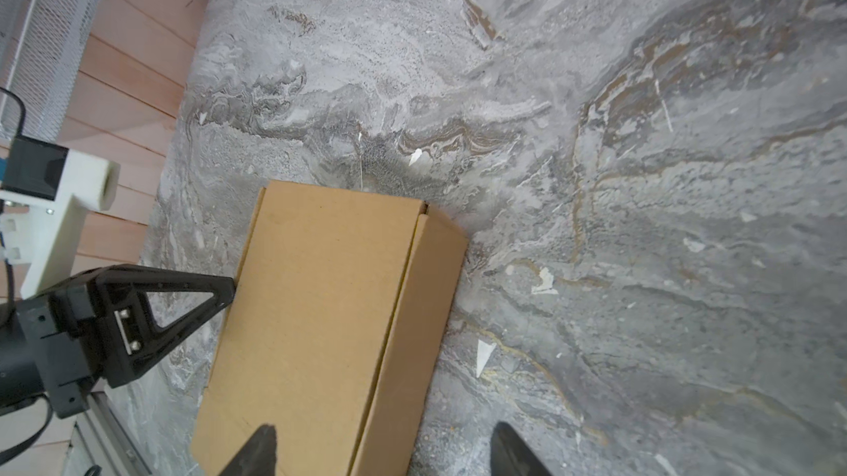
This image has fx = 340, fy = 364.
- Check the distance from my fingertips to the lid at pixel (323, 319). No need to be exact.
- 105 millimetres
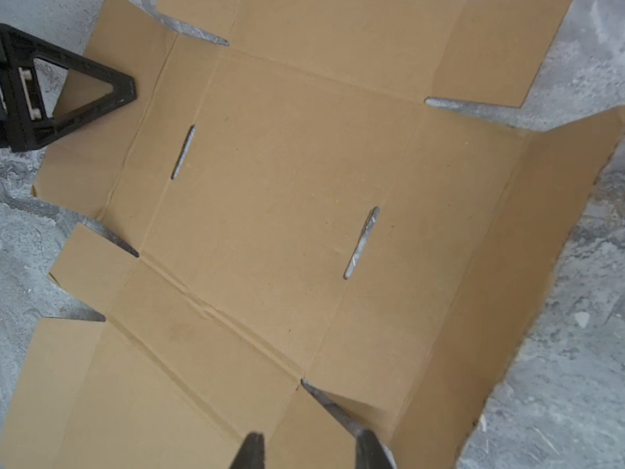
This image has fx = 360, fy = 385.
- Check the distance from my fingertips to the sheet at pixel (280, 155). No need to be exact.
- 165 millimetres
